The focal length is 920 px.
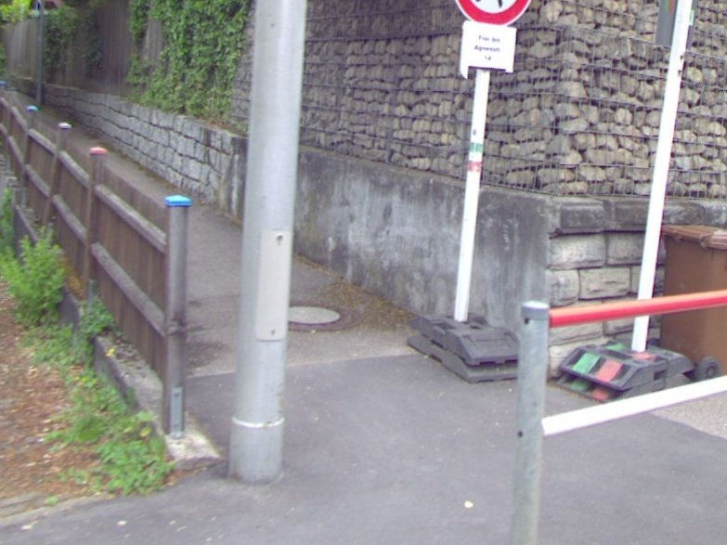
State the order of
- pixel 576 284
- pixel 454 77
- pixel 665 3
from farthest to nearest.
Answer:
pixel 454 77 → pixel 576 284 → pixel 665 3

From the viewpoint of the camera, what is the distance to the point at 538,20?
18.3ft

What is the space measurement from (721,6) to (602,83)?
1.83 m

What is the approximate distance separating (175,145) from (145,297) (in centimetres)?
668

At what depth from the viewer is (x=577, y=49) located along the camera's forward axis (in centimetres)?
546

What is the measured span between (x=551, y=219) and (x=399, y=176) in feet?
5.98

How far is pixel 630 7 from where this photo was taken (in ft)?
19.8

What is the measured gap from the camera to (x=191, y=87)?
12.7 meters

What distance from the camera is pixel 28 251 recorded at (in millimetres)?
6863

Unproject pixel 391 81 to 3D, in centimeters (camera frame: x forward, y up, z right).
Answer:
(735, 149, 23)

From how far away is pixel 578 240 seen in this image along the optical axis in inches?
213

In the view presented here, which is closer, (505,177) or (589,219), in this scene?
(589,219)

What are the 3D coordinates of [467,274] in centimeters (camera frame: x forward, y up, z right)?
(605, -1, 69)

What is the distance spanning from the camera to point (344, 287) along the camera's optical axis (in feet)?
23.9

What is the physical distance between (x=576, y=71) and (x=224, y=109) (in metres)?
6.57

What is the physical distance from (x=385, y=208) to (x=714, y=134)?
98.0 inches

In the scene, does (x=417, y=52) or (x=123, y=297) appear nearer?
(x=123, y=297)

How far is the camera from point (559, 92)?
18.2ft

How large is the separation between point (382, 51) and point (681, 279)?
3130 mm

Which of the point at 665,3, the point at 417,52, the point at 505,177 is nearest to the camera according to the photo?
the point at 665,3

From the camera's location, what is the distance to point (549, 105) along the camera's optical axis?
558 centimetres

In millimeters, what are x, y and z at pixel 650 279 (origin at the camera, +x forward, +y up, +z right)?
(5431, -39, 1698)

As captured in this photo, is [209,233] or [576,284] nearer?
[576,284]
